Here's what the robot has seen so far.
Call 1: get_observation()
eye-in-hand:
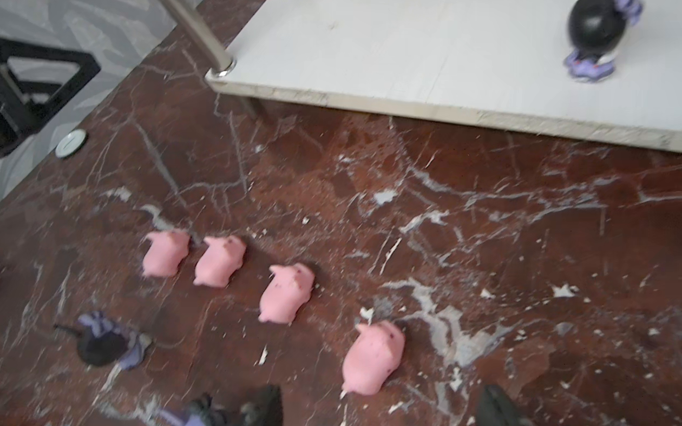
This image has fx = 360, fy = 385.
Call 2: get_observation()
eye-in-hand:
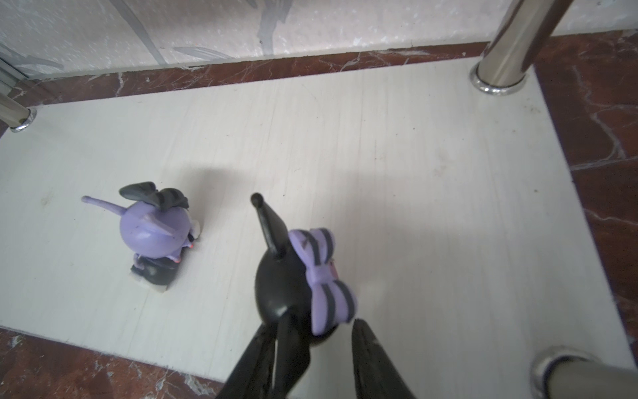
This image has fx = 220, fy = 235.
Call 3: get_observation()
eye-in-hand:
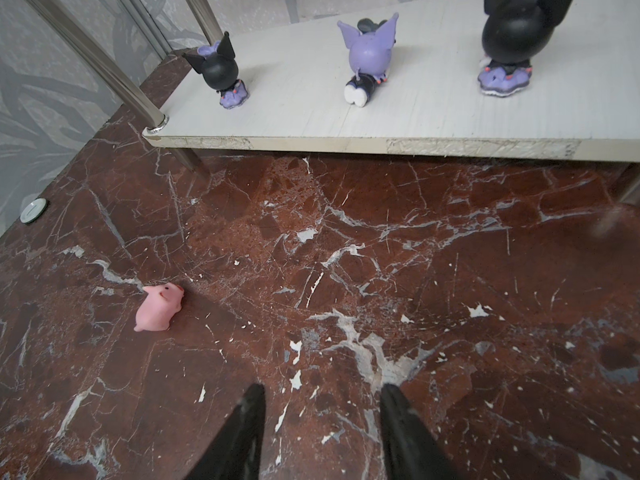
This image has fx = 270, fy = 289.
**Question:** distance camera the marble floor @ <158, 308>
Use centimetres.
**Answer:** 25.1 cm

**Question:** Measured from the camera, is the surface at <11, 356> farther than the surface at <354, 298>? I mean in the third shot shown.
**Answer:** yes

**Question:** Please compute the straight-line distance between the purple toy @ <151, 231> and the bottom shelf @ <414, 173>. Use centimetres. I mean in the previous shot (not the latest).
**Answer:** 15.0 cm

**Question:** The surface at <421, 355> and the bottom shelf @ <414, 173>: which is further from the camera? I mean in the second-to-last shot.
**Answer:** the bottom shelf @ <414, 173>

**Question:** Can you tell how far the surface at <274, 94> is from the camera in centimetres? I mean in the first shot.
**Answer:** 36.9 cm

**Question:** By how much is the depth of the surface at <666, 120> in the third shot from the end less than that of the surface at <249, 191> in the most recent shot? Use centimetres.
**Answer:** 12.6 cm

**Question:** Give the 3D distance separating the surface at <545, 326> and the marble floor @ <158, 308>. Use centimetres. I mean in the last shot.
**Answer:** 30.9 cm

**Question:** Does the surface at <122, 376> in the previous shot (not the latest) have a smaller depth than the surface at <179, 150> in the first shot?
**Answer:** yes

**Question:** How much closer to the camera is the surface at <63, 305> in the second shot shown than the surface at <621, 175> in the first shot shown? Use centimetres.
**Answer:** 10.6 cm

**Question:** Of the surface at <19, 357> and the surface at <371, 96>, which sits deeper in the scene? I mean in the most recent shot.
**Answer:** the surface at <19, 357>

